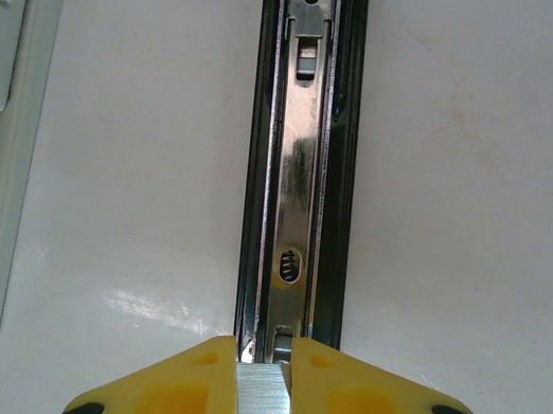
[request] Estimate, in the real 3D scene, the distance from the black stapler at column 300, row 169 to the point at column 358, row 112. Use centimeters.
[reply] 3.1 centimeters.
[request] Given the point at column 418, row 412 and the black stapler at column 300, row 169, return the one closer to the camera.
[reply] The point at column 418, row 412.
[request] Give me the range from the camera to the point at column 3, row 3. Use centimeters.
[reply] 12.6 centimeters.
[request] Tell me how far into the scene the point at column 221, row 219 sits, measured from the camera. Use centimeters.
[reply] 14.4 centimeters.
